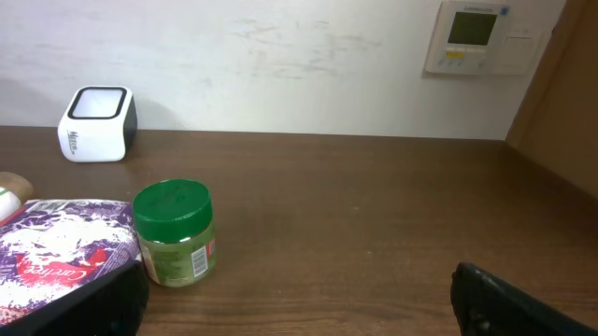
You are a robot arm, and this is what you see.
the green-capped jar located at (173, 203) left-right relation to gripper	Left.
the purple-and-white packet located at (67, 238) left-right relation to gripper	Left.
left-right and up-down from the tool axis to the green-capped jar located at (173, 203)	4.3 inches left; 2.7 inches down.
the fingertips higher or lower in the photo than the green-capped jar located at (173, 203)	Lower.
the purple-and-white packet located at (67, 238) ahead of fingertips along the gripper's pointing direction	5.1 inches.
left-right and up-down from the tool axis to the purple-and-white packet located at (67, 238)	7.5 inches left; 3.4 inches down.
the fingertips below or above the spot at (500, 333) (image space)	Above.
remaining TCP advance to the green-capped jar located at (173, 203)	6.1 inches.
